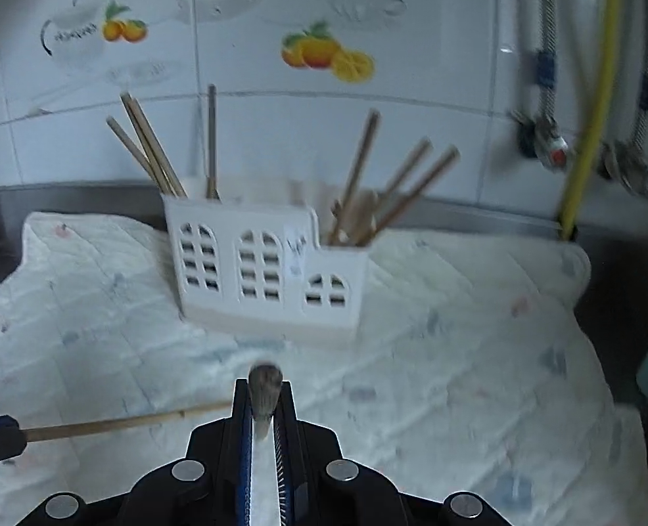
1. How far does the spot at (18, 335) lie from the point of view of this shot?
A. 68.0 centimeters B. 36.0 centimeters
B
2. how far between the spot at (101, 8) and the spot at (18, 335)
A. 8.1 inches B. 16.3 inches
B
